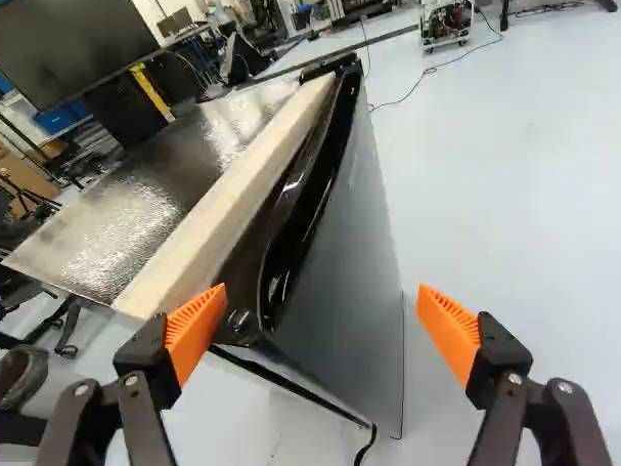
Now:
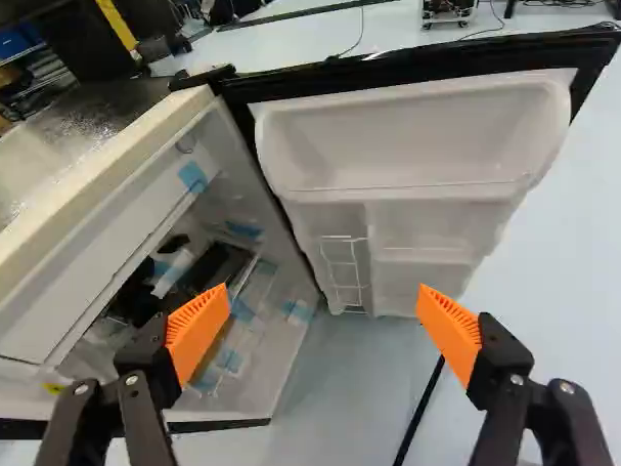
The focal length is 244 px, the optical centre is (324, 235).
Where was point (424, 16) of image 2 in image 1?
[424, 43]
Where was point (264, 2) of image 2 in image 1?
[273, 60]
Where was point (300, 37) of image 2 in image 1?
hidden
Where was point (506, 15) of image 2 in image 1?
[503, 28]
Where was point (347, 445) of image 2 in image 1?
[463, 441]
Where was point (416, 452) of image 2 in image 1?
hidden
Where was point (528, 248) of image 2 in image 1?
[596, 220]
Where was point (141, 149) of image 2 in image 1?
[308, 114]
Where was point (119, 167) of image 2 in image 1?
[300, 125]
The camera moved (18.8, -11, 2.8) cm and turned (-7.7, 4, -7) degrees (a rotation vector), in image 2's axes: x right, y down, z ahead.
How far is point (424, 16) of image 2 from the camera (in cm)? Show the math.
In image 1: (424, 43)
Lens distortion: small
Without the rotation = (424, 43) rotated by (7.7, -4, 7) degrees = (442, 6)
Shift in x = 442 - 424 = 18 px
Pixels from centre = 442 - 324 = 118 px
Depth = (focal length * move right - pixels from centre * move ahead) / shift = (244 * 18.8 - 118 * 2.8) / 18 = (4587.2 - 330.4) / 18 = 4256.8 / 18 = 236.5 cm
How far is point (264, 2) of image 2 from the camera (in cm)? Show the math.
In image 1: (273, 60)
Lens distortion: small
Without the rotation = (273, 60) rotated by (7.7, -4, 7) degrees = (275, -6)
Shift in x = 275 - 264 = 11 px
Pixels from centre = 275 - 324 = -49 px
Depth = (focal length * move right - pixels from centre * move ahead) / shift = (244 * 18.8 - (-49) * 2.8) / 11 = (4587.2 - (-137.2)) / 11 = 4724.4 / 11 = 429.5 cm
